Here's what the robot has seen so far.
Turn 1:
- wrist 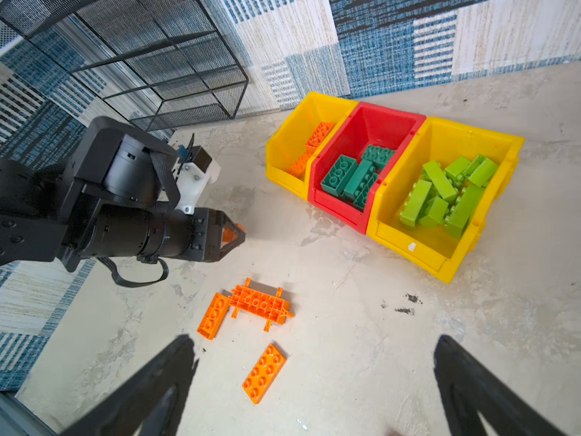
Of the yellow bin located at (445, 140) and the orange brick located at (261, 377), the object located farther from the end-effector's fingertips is the yellow bin.
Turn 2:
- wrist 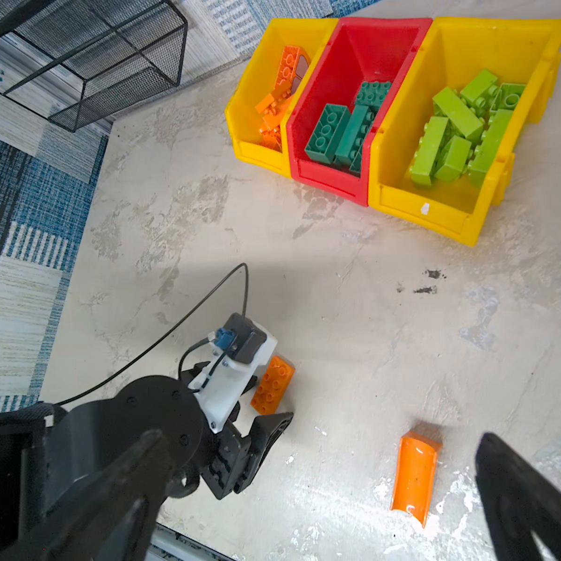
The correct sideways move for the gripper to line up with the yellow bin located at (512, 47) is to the right.
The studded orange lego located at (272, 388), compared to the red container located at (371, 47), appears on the left side in the image.
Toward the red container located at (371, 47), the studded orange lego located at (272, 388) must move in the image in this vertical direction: up.
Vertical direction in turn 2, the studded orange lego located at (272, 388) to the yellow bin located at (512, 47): up.
